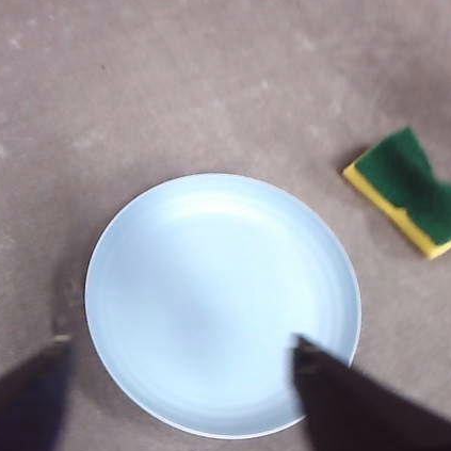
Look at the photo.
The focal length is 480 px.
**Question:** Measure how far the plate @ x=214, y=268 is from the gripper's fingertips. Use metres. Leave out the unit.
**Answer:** 0.254

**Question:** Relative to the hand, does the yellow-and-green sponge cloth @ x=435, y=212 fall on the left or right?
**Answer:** right

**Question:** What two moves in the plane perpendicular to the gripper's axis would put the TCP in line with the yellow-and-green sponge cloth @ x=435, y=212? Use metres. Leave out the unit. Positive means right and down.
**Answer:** [0.202, 0.034]

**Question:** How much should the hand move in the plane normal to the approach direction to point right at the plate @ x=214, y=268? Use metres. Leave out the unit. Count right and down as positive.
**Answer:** [0.026, 0.074]

